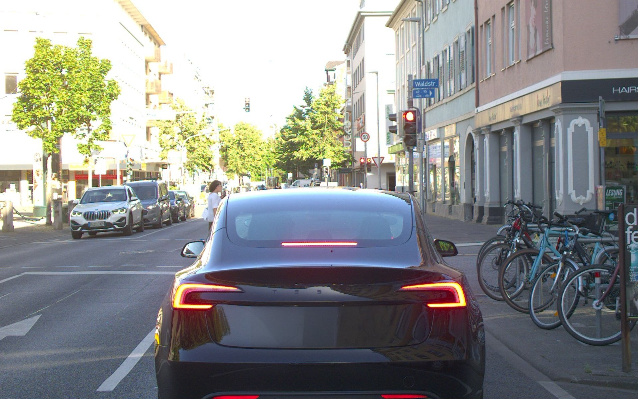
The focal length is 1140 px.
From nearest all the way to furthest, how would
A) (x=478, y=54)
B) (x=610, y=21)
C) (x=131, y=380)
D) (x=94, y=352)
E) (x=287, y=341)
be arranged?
(x=287, y=341), (x=131, y=380), (x=94, y=352), (x=610, y=21), (x=478, y=54)

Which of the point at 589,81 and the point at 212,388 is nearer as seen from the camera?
the point at 212,388

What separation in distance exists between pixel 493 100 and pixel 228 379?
111 ft

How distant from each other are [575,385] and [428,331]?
3.08m

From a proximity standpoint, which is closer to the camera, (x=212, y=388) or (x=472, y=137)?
(x=212, y=388)

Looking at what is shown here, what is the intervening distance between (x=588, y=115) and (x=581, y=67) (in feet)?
3.80

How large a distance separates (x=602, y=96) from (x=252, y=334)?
22.5 metres

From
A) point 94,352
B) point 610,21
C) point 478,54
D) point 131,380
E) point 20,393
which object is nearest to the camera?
point 20,393

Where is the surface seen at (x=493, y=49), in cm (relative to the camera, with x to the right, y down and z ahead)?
(603, -495, 3887)

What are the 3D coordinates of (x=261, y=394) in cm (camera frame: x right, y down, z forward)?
(-28, 100, 577)

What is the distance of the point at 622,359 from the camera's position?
9515 millimetres

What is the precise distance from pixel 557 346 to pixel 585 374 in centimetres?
155

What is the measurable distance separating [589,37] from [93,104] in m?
22.9

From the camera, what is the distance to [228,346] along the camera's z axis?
5.76 meters

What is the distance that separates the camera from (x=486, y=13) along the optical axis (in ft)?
129

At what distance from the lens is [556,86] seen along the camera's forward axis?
94.5ft

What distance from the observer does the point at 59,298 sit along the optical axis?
15.2 meters

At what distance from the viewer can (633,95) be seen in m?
26.7

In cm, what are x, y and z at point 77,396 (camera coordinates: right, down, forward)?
(-172, 143, 817)

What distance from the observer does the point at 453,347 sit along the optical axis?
18.7 feet

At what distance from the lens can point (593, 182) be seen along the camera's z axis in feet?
88.7

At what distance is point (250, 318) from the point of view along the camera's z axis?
565cm

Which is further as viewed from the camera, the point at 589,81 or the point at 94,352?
the point at 589,81
